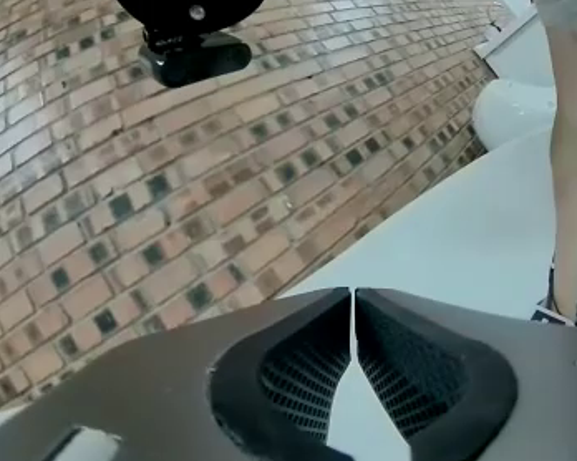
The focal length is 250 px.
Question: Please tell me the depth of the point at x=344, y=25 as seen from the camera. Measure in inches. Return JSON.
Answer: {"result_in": 26.7}

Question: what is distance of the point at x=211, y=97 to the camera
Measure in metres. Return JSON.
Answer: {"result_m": 0.564}

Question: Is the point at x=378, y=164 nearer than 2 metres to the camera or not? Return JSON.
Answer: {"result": true}

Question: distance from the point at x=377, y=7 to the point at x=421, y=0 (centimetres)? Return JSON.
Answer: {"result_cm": 43.7}

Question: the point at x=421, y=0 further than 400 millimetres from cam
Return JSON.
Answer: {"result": true}

